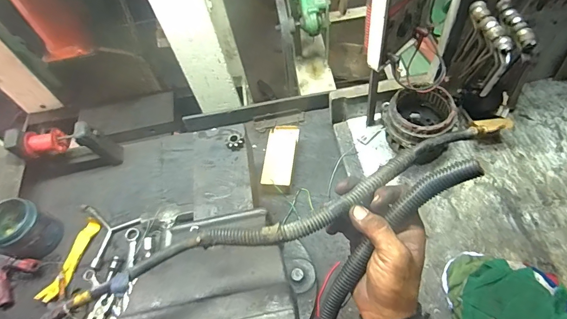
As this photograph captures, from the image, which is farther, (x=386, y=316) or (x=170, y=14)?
(x=170, y=14)

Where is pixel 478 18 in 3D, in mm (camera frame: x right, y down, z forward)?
(329, -238, 581)

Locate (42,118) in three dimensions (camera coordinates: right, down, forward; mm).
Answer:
(-861, -147, 1362)

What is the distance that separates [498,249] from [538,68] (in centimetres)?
44.5

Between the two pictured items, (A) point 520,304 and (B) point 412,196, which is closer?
(B) point 412,196

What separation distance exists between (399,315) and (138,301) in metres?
0.295

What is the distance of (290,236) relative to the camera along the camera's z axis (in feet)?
1.157

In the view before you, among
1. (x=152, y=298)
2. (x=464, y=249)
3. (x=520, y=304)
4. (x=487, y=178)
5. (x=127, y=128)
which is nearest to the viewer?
(x=152, y=298)

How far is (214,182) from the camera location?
25.10 inches

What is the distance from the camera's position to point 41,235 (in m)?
0.755

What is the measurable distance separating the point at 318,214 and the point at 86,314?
55.2 cm

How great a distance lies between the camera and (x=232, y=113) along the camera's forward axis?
0.860 metres

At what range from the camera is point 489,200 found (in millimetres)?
672

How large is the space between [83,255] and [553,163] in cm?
97.4

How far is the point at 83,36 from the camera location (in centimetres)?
107.1

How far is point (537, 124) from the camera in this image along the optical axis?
751 mm

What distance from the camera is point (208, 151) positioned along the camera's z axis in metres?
0.678

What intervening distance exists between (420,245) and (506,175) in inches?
19.02

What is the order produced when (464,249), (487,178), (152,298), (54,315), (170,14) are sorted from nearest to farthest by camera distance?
(54,315)
(152,298)
(464,249)
(487,178)
(170,14)

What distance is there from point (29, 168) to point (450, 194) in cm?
87.9

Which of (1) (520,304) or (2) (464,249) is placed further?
(2) (464,249)

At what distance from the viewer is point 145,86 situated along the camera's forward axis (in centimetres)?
156.7

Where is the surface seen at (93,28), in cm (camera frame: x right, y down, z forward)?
(-54.0, -37.8, 107.6)
